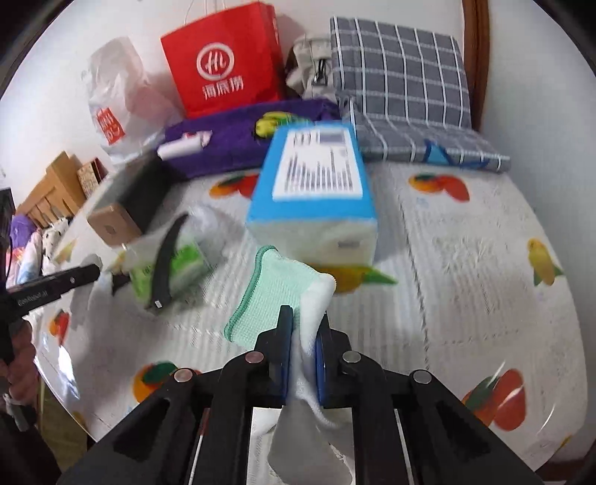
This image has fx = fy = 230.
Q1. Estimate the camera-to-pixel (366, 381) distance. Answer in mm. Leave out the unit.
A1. 64

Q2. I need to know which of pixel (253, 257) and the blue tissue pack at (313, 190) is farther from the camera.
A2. pixel (253, 257)

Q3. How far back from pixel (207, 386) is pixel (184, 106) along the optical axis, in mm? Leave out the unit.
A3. 334

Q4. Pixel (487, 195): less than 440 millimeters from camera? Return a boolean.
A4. true

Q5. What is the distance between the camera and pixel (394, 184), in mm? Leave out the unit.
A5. 239

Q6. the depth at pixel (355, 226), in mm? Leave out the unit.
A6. 145

